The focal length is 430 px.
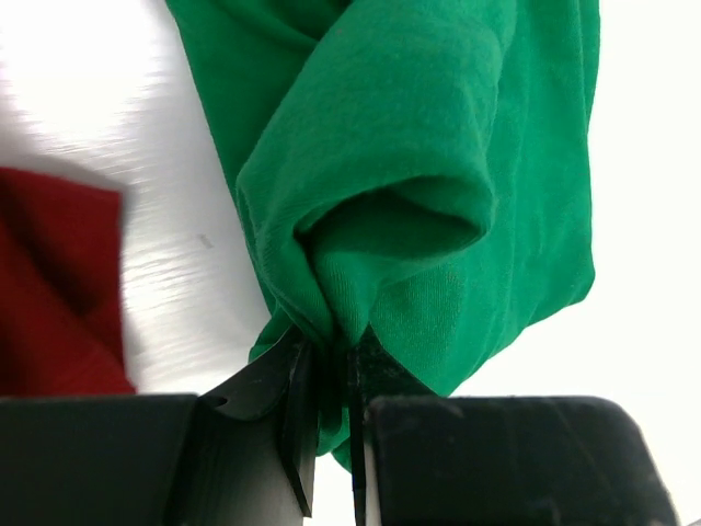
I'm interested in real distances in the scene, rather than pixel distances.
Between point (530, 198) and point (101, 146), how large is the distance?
0.183 meters

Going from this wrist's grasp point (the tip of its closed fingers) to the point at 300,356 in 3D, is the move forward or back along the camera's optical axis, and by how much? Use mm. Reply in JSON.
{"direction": "back", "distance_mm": 51}

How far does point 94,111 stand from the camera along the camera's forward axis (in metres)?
0.136

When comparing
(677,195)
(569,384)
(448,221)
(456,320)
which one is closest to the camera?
(448,221)

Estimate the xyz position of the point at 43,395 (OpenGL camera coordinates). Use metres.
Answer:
(-0.100, -0.041, -0.137)

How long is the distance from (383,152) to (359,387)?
5.2 centimetres

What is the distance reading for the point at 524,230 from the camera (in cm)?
21.3

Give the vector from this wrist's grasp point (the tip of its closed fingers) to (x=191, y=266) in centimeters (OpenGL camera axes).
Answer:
(-5.8, 1.7, -1.9)

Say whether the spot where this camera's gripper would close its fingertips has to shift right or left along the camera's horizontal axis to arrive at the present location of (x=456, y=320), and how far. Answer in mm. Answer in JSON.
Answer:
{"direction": "right", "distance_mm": 49}

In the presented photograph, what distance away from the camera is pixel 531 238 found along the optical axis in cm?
21.5

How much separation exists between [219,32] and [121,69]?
3.3 cm

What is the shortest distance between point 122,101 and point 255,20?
5.0 cm

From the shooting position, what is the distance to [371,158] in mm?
98

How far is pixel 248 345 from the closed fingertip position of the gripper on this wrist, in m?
0.063

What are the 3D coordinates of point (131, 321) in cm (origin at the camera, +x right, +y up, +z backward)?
(-8.9, -2.1, -17.1)

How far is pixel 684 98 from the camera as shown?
20.8 cm

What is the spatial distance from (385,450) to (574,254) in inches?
8.81

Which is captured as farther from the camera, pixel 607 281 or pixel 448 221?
pixel 607 281

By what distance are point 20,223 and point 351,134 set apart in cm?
10.4

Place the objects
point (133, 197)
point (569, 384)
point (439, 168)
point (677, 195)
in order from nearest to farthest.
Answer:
point (439, 168), point (133, 197), point (677, 195), point (569, 384)

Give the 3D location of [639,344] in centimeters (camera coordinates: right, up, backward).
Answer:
(19.5, -5.1, -29.0)

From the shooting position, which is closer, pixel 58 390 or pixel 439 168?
pixel 439 168

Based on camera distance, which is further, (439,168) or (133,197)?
(133,197)

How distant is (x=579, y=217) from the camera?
0.216 m

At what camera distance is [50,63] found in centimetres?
12.7

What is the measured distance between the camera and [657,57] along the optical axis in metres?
0.193

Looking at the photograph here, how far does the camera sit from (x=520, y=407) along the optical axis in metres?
0.033
